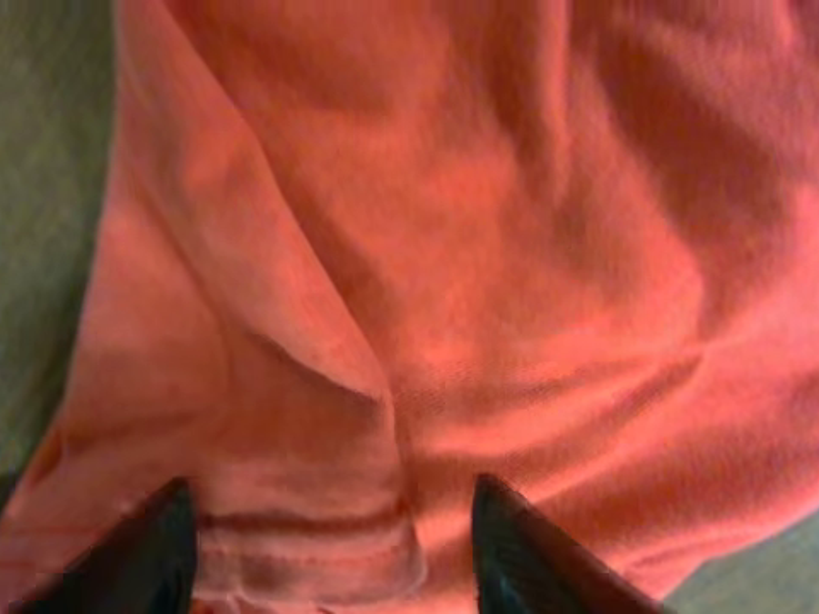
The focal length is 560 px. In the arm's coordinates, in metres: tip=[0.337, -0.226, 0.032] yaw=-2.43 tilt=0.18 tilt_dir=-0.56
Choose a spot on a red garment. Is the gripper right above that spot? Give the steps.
Red garment: pixel (490, 246)
Where the gripper would land: (337, 462)
Error right in the picture ≈ 0.027 m
Error up in the picture ≈ 0.042 m
Picture right, in the arm's axes = (cos(yaw), sin(yaw)) = (cos(-2.43), sin(-2.43)) = (-0.757, -0.653)
Picture up, in the arm's axes = (-sin(yaw), cos(yaw)) = (0.653, -0.757)
Move = error right · picture right + error up · picture up = 0.027 · (-0.757, -0.653) + 0.042 · (0.653, -0.757) = (0.007, -0.049) m
New position = tip + move = (0.337, -0.226) + (0.007, -0.049) = (0.344, -0.275) m
Length of the move = √(0.007² + (-0.049)²) = 0.049 m
Lined up (within 0.02 m)? 0.049 ≥ 0.02, so no
